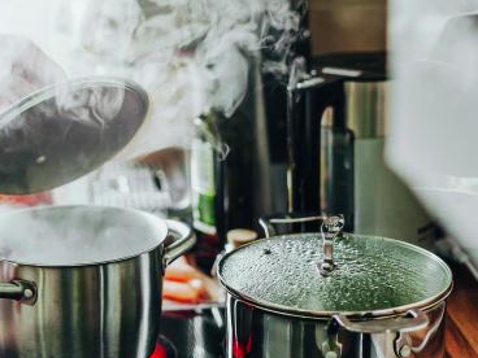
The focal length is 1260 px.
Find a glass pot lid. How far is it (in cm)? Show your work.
Location: (335, 275)
Edges: (218, 270), (450, 278)
Size in pixels = sqrt((450 - 218)^2 + (278 - 270)^2) = 232 px
Real size ≈ 24.0 cm
Depth = focal length * real size / size in pixels = 1260 * 24.0 / 232 = 130.3 cm
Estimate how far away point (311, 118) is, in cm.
168.1
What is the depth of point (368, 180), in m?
1.710
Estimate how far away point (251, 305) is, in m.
1.268
